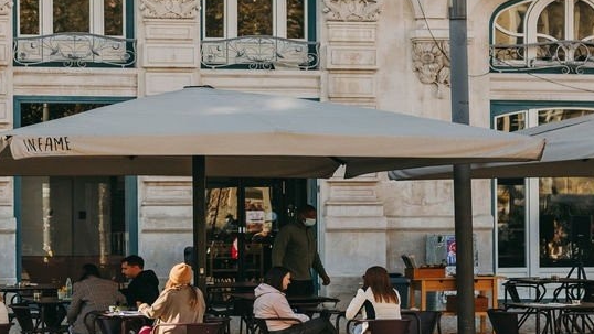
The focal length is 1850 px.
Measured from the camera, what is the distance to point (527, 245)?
26.3 meters

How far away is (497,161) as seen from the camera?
1675cm

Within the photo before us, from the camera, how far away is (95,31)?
80.8 feet

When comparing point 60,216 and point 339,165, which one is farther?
point 60,216

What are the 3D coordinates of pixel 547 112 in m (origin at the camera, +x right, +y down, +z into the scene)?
(3.49, -0.76, 26.25)

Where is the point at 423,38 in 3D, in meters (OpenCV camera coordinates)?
(1.72, -1.76, 25.41)

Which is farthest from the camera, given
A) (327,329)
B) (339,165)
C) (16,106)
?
(16,106)

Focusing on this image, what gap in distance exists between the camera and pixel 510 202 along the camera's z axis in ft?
86.3

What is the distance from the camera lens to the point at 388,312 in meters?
15.8

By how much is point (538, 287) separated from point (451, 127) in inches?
287

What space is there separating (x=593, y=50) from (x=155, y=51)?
6404 millimetres

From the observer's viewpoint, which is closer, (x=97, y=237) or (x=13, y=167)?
(x=13, y=167)

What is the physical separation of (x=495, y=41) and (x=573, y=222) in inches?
111

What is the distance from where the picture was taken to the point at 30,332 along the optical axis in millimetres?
17520

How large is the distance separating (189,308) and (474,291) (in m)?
5.09

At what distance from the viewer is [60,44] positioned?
24.4m

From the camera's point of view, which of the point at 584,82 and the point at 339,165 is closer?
the point at 339,165

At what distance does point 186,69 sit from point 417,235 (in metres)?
3.95

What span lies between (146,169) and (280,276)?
3869mm

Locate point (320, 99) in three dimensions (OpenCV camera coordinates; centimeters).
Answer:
(32, -92, 2543)

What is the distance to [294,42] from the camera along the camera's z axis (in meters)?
25.4

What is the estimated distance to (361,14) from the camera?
2541cm

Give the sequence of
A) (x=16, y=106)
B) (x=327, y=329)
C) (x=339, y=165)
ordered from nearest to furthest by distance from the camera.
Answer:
(x=327, y=329)
(x=339, y=165)
(x=16, y=106)
